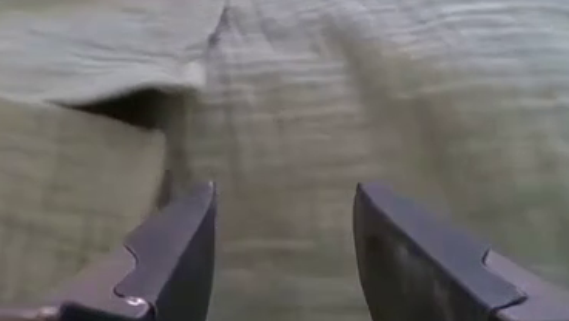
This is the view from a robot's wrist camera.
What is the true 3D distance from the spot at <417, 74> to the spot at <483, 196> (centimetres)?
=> About 3.6 centimetres
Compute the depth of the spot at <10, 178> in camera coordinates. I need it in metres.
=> About 0.112 metres
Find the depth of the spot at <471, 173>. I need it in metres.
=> About 0.122 metres
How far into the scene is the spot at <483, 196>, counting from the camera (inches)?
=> About 4.7 inches
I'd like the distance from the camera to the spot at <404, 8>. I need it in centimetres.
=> About 15.1 centimetres
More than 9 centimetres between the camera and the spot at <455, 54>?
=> Yes
